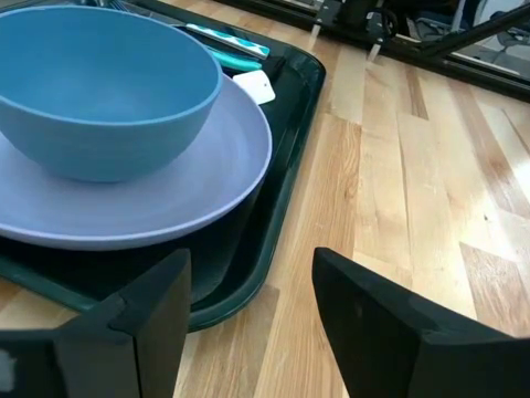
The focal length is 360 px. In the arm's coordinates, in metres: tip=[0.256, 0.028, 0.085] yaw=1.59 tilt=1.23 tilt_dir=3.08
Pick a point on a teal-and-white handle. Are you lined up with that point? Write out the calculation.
Teal-and-white handle: at (239, 43)
Spot straight below the gripper: (200, 391)
Offset right in the image ≈ 0.022 m
Offset up in the image ≈ 0.414 m
Image right, in the arm's axes = (cos(yaw), sin(yaw)) = (cos(1.59), sin(1.59)) = (-0.019, 1.000)
Image up, in the arm's axes = (-sin(yaw), cos(yaw)) = (-1.000, -0.019)
Move = offset right × image right + offset up × image up = 0.022 × (-0.019, 1.000) + 0.414 × (-1.000, -0.019) = (-0.414, 0.014) m
New position = tip + move = (0.256, 0.028) + (-0.414, 0.014) = (-0.158, 0.042) m
Distance to move = √((-0.414)² + 0.014²) = 0.414 m
Lined up (within 0.02 m)? 0.414 ≥ 0.02, so no
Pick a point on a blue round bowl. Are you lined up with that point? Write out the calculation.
Blue round bowl: at (96, 82)
Spot straight below the gripper: (200, 391)
Offset right in the image ≈ -0.104 m
Offset up in the image ≈ 0.211 m
Image right, in the arm's axes = (cos(yaw), sin(yaw)) = (cos(1.59), sin(1.59)) = (-0.019, 1.000)
Image up, in the arm's axes = (-sin(yaw), cos(yaw)) = (-1.000, -0.019)
Move = offset right × image right + offset up × image up = -0.104 × (-0.019, 1.000) + 0.211 × (-1.000, -0.019) = (-0.209, -0.108) m
New position = tip + move = (0.256, 0.028) + (-0.209, -0.108) = (0.047, -0.080) m
Distance to move = √((-0.209)² + (-0.108)²) = 0.235 m
Lined up (within 0.02 m)? 0.235 ≥ 0.02, so no
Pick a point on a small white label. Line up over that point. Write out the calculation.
Small white label: at (254, 82)
Spot straight below the gripper: (200, 391)
Offset right in the image ≈ 0.037 m
Offset up in the image ≈ 0.307 m
Image right, in the arm's axes = (cos(yaw), sin(yaw)) = (cos(1.59), sin(1.59)) = (-0.019, 1.000)
Image up, in the arm's axes = (-sin(yaw), cos(yaw)) = (-1.000, -0.019)
Move = offset right × image right + offset up × image up = 0.037 × (-0.019, 1.000) + 0.307 × (-1.000, -0.019) = (-0.308, 0.031) m
New position = tip + move = (0.256, 0.028) + (-0.308, 0.031) = (-0.052, 0.059) m
Distance to move = √((-0.308)² + 0.031²) = 0.310 m
Lined up before the move (within 0.02 m)? 0.310 ≥ 0.02, so no
